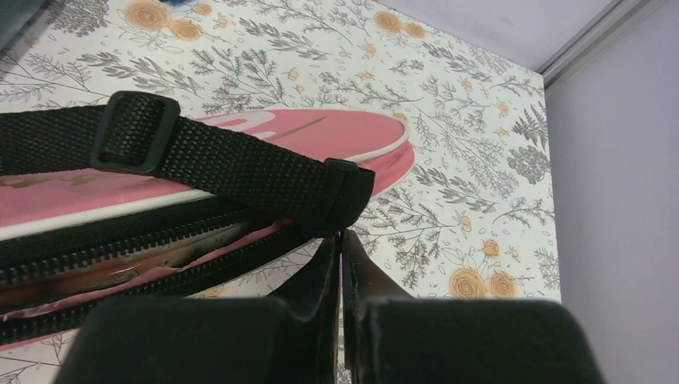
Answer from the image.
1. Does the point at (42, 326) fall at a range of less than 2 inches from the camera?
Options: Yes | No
No
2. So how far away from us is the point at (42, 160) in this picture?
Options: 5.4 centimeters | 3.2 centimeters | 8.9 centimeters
8.9 centimeters
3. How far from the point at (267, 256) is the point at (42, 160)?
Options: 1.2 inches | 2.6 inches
2.6 inches
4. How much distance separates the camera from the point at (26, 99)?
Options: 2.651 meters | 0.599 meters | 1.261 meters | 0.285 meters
0.285 meters
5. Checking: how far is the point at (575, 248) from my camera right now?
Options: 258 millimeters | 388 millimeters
388 millimeters
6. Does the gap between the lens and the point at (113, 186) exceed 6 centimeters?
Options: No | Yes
Yes
